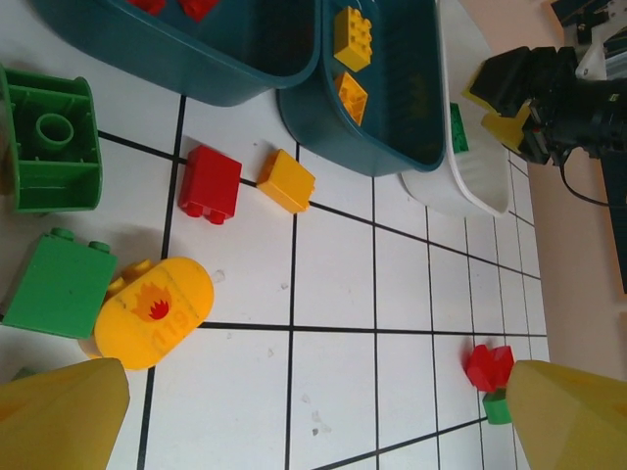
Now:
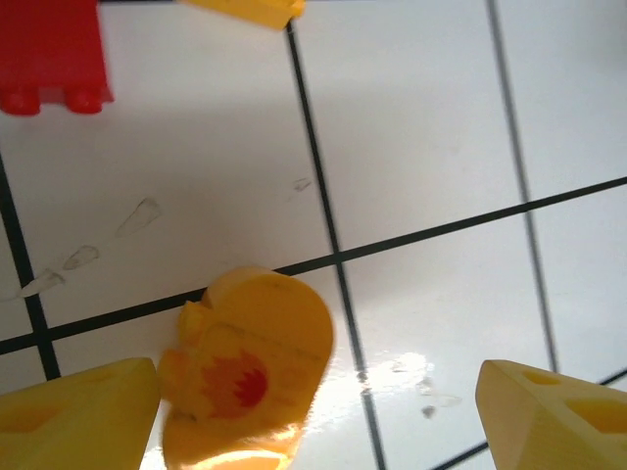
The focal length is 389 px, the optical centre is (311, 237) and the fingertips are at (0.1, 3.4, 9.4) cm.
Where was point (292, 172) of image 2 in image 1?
[281, 279]
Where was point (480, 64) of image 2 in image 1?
[366, 256]
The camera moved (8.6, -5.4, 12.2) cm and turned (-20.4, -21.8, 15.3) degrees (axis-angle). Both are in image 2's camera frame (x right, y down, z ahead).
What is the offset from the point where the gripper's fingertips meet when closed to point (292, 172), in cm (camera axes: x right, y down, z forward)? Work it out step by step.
Match in image 1: (281, 279)
Lens distortion: small
Corrected for the turn = (281, 279) rotated by (20.4, 21.8, -15.3) degrees = (427, 123)
Disparity in x = 427 - 292 = 135 px
Pixels from centre = 427 - 311 = 116 px
Depth = (focal length * move right - pixels from centre * move ahead) / disparity = (389 * 8.6 - 116 * 12.2) / 135 = (3345.4 - 1415.2) / 135 = 1930.2 / 135 = 14.3 cm
Right of the camera = (x - centre x) * depth / focal length = (292 - 311) * 14.3 / 389 = -0.7 cm
Down from the camera = (y - centre y) * depth / focal length = (172 - 237) * 14.3 / 389 = -2.4 cm
Offset = (right, down, depth) - fingertips = (-0.7, -2.4, 14.3) - (0.1, 3.4, 9.4) = (-0.8, -5.8, 4.9) cm
Between the fingers? no
